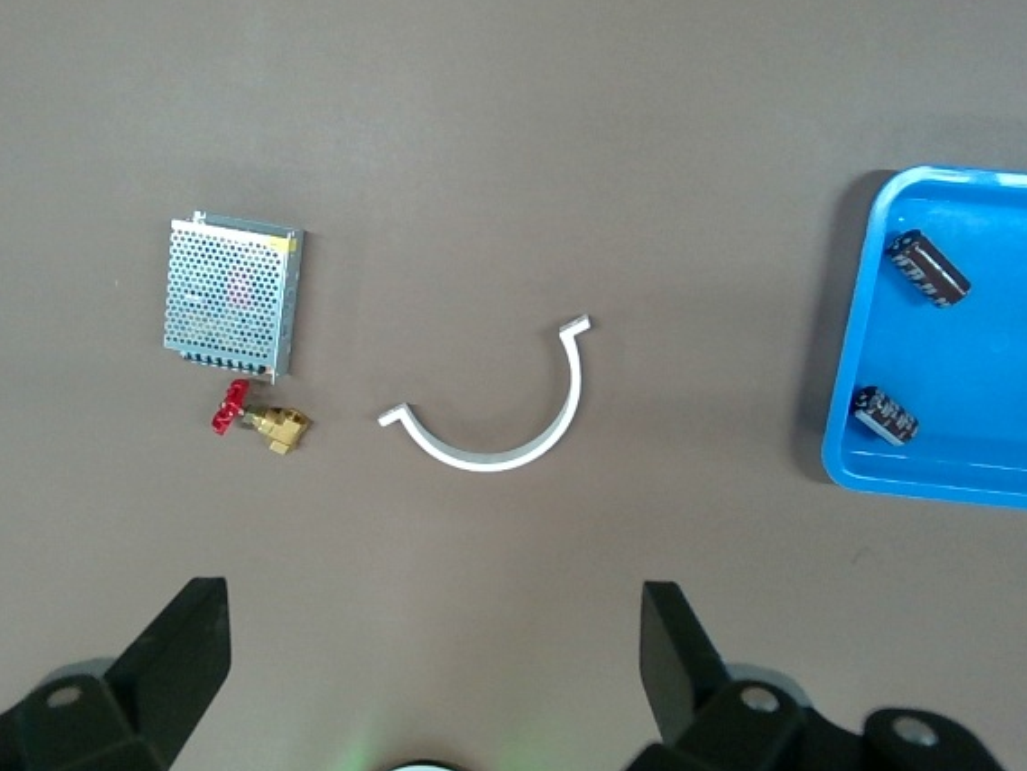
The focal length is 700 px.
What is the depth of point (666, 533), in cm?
63.2
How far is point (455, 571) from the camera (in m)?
0.656
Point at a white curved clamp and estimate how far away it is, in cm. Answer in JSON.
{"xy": [482, 463], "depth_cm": 61.2}
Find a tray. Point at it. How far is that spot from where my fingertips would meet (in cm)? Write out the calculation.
Where the fingertips would meet: pixel (434, 618), depth ≈ 16.4 cm
Tray: pixel (964, 365), depth ≈ 57.9 cm
Ahead = object depth - fingertip depth = 57.9 - 16.4 = 41.5 cm
Right of the fingertips ≈ 41.6 cm
Down from the fingertips ≈ -5.3 cm
Straight-line distance = √(ahead² + right² + down²) = √(41.5² + 41.6² + (-5.3)²) = 59.0 cm
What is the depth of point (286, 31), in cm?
56.4
